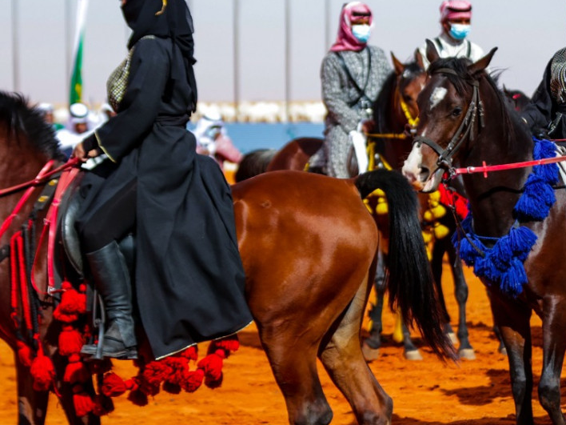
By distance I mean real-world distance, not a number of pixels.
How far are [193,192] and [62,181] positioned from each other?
0.73m

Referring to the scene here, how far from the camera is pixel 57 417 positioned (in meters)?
9.50

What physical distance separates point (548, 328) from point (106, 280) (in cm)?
289

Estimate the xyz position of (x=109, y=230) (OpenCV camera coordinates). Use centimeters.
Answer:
(-87, 9, 550)

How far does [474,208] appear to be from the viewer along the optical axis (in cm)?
687

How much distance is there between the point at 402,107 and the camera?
34.7ft

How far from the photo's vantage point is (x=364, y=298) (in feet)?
19.8

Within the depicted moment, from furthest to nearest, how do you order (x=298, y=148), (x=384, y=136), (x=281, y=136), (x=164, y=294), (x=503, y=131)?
1. (x=281, y=136)
2. (x=298, y=148)
3. (x=384, y=136)
4. (x=503, y=131)
5. (x=164, y=294)

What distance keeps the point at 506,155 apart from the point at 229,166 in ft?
92.1

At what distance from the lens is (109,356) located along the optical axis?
5528 millimetres

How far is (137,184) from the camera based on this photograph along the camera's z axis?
18.2 ft

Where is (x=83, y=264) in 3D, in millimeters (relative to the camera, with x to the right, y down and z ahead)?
(-1029, 270, 5639)

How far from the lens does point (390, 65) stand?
1212 centimetres

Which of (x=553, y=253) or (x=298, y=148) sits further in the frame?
(x=298, y=148)

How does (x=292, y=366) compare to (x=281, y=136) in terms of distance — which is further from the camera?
(x=281, y=136)

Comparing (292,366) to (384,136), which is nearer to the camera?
(292,366)

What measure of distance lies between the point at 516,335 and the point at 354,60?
17.1 feet

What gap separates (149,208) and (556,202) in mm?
2808

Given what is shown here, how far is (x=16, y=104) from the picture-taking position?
601 centimetres

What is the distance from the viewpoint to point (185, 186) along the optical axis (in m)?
5.62

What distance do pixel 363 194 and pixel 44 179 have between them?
1772 mm

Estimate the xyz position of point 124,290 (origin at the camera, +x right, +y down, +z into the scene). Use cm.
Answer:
(-81, 40, 555)

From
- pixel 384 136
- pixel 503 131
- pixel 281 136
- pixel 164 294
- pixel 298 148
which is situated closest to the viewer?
pixel 164 294
